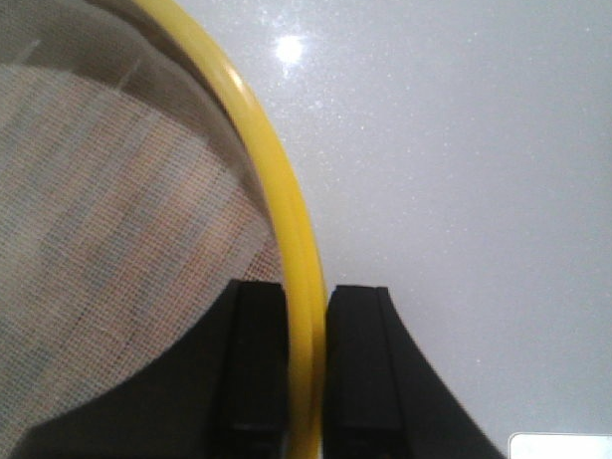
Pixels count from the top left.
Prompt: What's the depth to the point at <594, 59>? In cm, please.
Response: 17.1

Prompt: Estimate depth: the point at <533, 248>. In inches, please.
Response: 6.4

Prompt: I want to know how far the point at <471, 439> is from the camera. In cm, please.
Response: 7.1

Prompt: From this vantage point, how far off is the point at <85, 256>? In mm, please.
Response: 145

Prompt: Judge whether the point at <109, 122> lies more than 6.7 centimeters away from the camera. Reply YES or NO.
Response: YES

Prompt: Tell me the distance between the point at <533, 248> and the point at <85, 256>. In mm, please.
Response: 142

